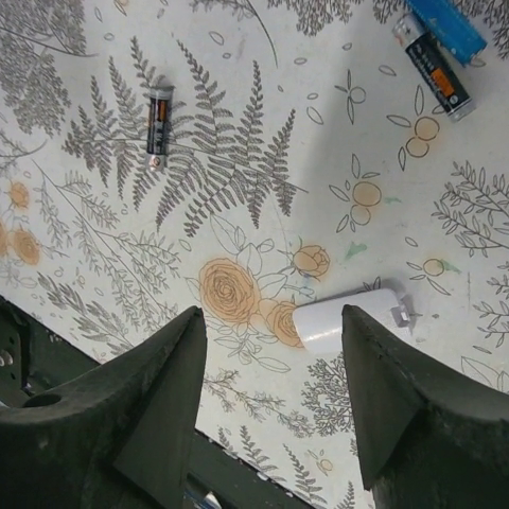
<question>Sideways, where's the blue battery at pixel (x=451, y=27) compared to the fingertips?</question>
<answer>right by 6.2cm</answer>
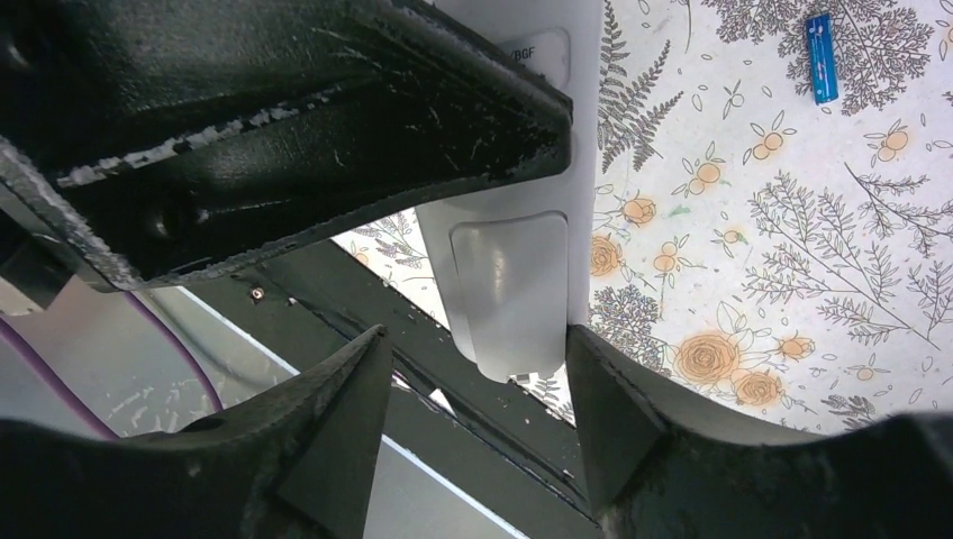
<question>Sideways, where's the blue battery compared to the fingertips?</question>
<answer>right by 17.5cm</answer>
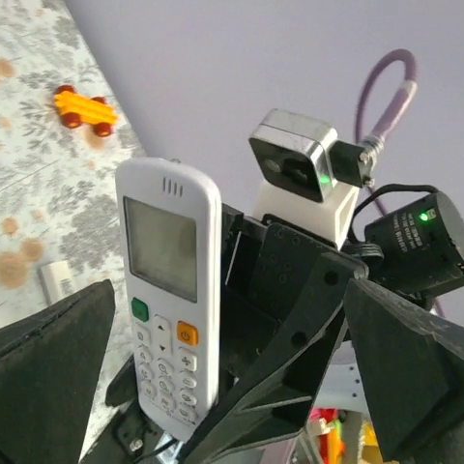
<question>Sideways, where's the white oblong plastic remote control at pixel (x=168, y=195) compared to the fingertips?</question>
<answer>left by 2.2cm</answer>
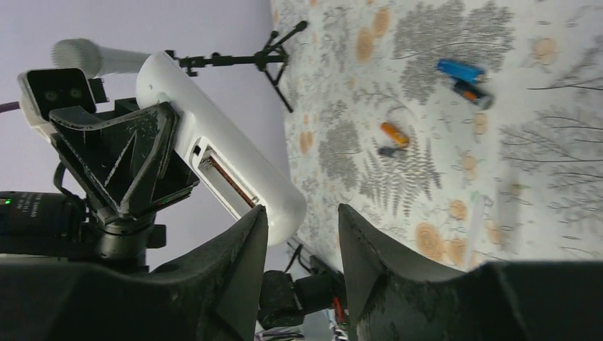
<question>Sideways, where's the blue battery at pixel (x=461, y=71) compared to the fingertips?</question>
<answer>right by 12.1cm</answer>
